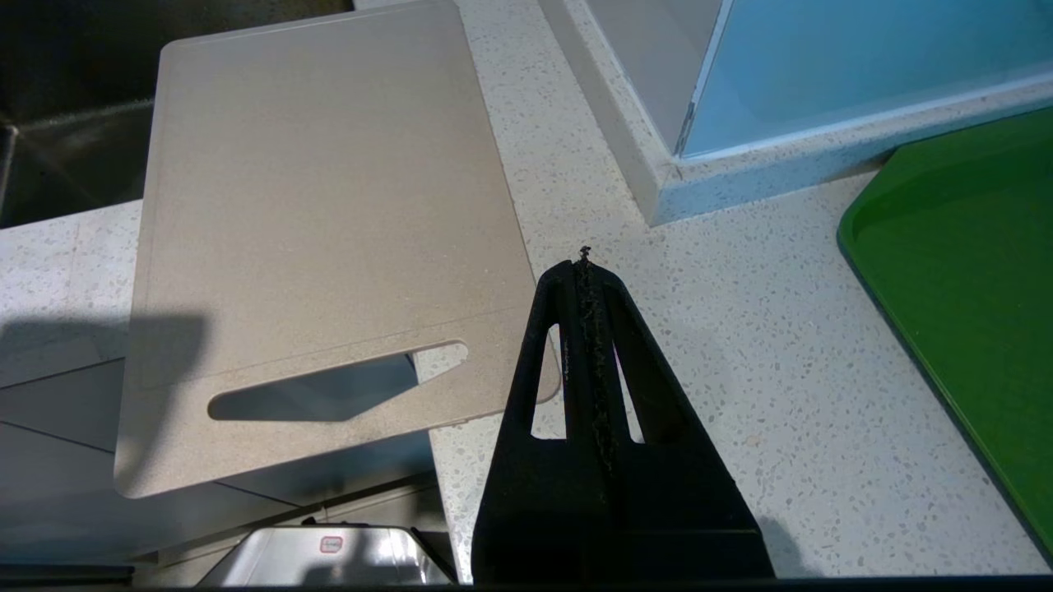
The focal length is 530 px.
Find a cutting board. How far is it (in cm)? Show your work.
Position in the image: (334, 252)
Edge pixels: (136, 274), (507, 188)
Size in pixels = sqrt((507 - 136)^2 + (274 - 188)^2) = 381 px
Real size: about 26.2 cm
Depth = focal length * real size / size in pixels = 530 * 26.2 / 381 = 36.4 cm
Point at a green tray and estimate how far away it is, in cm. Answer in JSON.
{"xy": [944, 233], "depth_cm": 36.9}
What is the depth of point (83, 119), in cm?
72.6
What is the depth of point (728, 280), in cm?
35.2
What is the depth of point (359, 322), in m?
0.334
